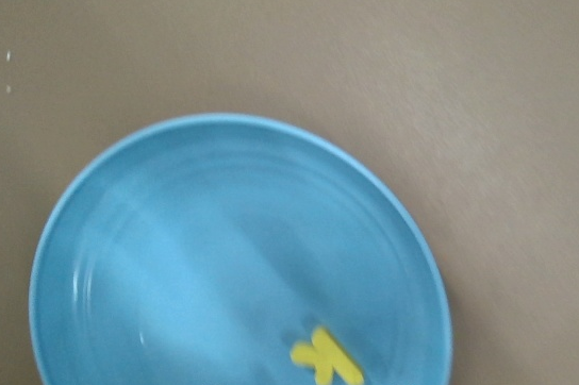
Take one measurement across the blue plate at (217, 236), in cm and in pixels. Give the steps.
Actual size ~ 19.4 cm
Opposite edges: (30, 307), (447, 307)
Size in pixels = 447 - 30 = 417 px
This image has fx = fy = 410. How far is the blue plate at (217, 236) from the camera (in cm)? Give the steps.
Distance = focal length * actual size / size in pixels = 410 * 19.4 / 417 = 19.1 cm
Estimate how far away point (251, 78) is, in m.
0.19
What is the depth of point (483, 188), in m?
0.19
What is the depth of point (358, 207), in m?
0.19
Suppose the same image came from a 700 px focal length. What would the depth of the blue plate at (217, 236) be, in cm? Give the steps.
Distance = focal length * actual size / size in pixels = 700 * 19.4 / 417 = 32.6 cm
